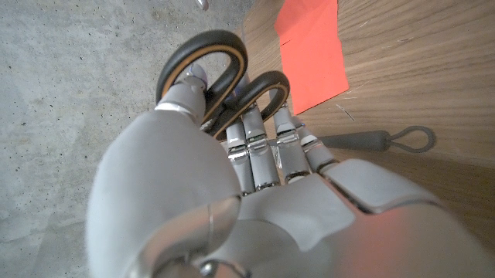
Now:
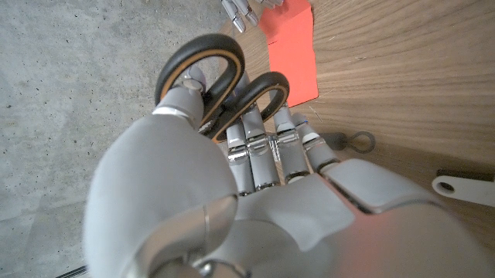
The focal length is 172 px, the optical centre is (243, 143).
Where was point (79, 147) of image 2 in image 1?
[89, 162]
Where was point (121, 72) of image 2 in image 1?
[132, 86]
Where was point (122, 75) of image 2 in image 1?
[133, 89]
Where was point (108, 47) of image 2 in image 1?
[120, 62]
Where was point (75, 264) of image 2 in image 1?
out of view
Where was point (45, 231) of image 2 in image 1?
[53, 251]
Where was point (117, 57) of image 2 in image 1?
[128, 72]
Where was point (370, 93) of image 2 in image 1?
[422, 79]
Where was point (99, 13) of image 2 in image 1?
[112, 30]
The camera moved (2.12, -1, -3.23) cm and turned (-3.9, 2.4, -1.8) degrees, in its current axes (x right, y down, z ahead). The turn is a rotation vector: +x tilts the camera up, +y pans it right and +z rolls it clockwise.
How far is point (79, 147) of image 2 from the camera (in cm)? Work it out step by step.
Same point in image 1: (89, 162)
Lens distortion: small
Corrected for the turn = (89, 162) rotated by (3.9, -2.4, 1.8) degrees = (76, 146)
Disparity in x = 76 - 79 = -3 px, too small to triangulate
Depth by eye ~ 66.6 cm
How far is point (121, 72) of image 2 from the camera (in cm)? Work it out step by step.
Same point in image 1: (132, 86)
Lens distortion: small, but non-square pixels can throw off triangulation
Depth by eye ~ 67.3 cm
